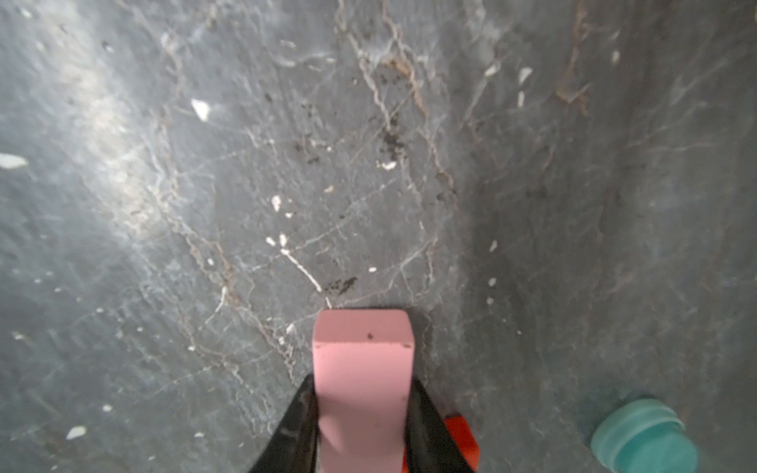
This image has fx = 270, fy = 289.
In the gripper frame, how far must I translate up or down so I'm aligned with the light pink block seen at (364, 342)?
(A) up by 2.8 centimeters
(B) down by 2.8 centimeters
(A) up by 2.8 centimeters
